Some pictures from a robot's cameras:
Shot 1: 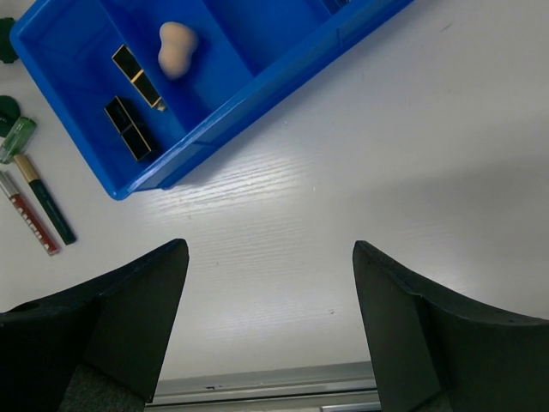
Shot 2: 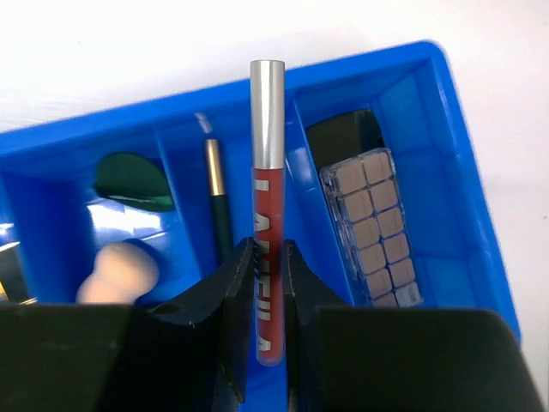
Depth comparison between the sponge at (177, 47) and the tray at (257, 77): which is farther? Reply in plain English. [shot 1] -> Comparing the sponge at (177, 47) with the tray at (257, 77), the object at greater depth is the sponge.
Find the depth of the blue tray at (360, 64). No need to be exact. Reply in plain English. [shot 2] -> The range from the camera to the blue tray at (360, 64) is 187 millimeters.
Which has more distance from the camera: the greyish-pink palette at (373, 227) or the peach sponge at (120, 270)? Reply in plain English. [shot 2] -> Depth comparison of the peach sponge at (120, 270) and the greyish-pink palette at (373, 227): the farther is the greyish-pink palette.
